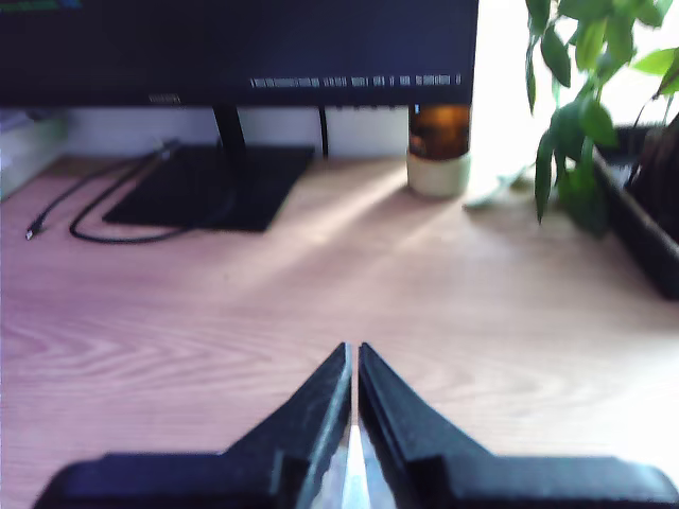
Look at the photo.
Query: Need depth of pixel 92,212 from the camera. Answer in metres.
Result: Relative to the camera, pixel 92,212 sits at a depth of 0.524 metres.
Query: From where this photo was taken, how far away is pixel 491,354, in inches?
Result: From the lens, pixel 491,354 is about 12.6 inches away.
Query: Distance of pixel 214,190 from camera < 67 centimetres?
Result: Yes.
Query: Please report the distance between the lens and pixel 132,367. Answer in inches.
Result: Pixel 132,367 has a depth from the camera of 13.2 inches.
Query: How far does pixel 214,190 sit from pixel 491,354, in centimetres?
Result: Taking depth into account, pixel 491,354 and pixel 214,190 are 34.5 centimetres apart.
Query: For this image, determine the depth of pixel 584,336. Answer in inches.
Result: The distance between the lens and pixel 584,336 is 12.8 inches.
